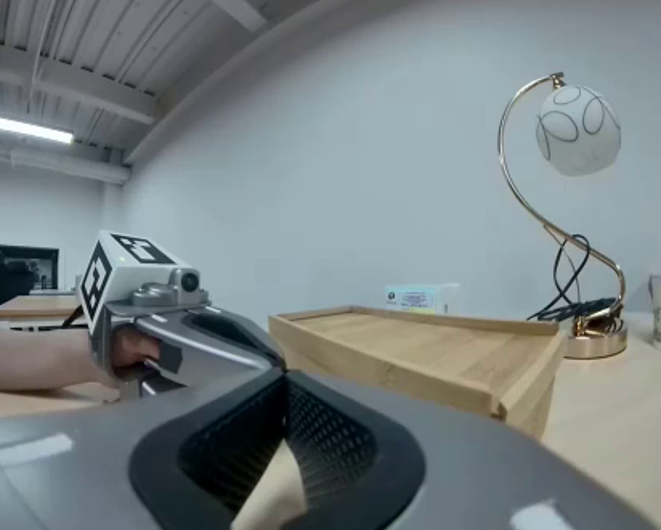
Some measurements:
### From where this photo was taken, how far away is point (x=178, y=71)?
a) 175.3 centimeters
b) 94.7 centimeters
a) 175.3 centimeters

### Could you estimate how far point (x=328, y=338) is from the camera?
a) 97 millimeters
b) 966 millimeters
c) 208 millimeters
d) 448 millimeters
c) 208 millimeters

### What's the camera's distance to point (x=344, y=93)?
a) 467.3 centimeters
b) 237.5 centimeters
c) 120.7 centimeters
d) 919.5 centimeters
c) 120.7 centimeters

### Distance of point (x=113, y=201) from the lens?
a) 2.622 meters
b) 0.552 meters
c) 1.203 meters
a) 2.622 meters

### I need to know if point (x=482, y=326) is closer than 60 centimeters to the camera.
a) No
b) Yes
b) Yes

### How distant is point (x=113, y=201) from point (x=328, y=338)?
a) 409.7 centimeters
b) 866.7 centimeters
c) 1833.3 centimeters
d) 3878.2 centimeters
a) 409.7 centimeters

